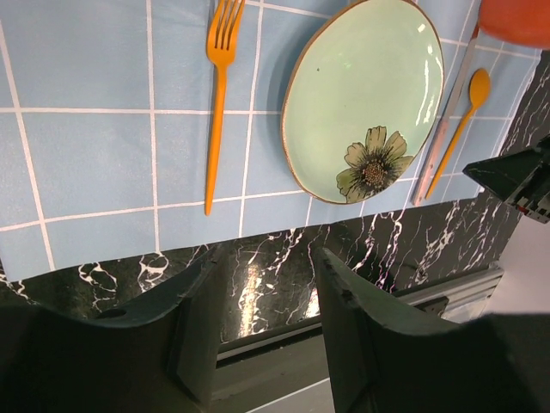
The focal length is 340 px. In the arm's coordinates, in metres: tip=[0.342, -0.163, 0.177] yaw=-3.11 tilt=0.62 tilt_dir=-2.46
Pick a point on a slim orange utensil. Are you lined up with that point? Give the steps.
Slim orange utensil: at (224, 27)
Going straight down, the gripper lands at: (174, 147)
Error right in the image: about 0.047 m
Error up in the image: about 0.088 m
Image right, in the arm's axes = (cos(yaw), sin(yaw)) = (cos(-3.11), sin(-3.11)) = (-1.000, -0.032)
Image up, in the arm's axes = (-sin(yaw), cos(yaw)) = (0.032, -1.000)
Move = error right * image right + error up * image up = 0.047 * (-1.000, -0.032) + 0.088 * (0.032, -1.000) = (-0.044, -0.090) m
New position = tip + move = (0.342, -0.163) + (-0.044, -0.090) = (0.298, -0.253) m
Distance to move = sqrt((-0.044)^2 + (-0.090)^2) = 0.100 m
Lined up (within 0.02 m)? 0.100 >= 0.02, so no
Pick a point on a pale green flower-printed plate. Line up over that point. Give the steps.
Pale green flower-printed plate: at (365, 88)
Going straight down, the gripper lands at: (174, 147)
Error right in the image: about 0.188 m
Error up in the image: about 0.037 m
Image right, in the arm's axes = (cos(yaw), sin(yaw)) = (cos(-3.11), sin(-3.11)) = (-1.000, -0.032)
Image up, in the arm's axes = (-sin(yaw), cos(yaw)) = (0.032, -1.000)
Move = error right * image right + error up * image up = 0.188 * (-1.000, -0.032) + 0.037 * (0.032, -1.000) = (-0.187, -0.043) m
New position = tip + move = (0.342, -0.163) + (-0.187, -0.043) = (0.155, -0.206) m
Distance to move = sqrt((-0.187)^2 + (-0.043)^2) = 0.192 m
Lined up before moving (within 0.02 m)? 0.192 >= 0.02, so no
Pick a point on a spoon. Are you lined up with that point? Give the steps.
Spoon: at (479, 83)
Going straight down, the gripper lands at: (174, 147)
Error right in the image: about 0.380 m
Error up in the image: about 0.031 m
Image right, in the arm's axes = (cos(yaw), sin(yaw)) = (cos(-3.11), sin(-3.11)) = (-1.000, -0.032)
Image up, in the arm's axes = (-sin(yaw), cos(yaw)) = (0.032, -1.000)
Move = error right * image right + error up * image up = 0.380 * (-1.000, -0.032) + 0.031 * (0.032, -1.000) = (-0.379, -0.043) m
New position = tip + move = (0.342, -0.163) + (-0.379, -0.043) = (-0.037, -0.206) m
Distance to move = sqrt((-0.379)^2 + (-0.043)^2) = 0.381 m
Lined up (within 0.02 m)? 0.381 >= 0.02, so no
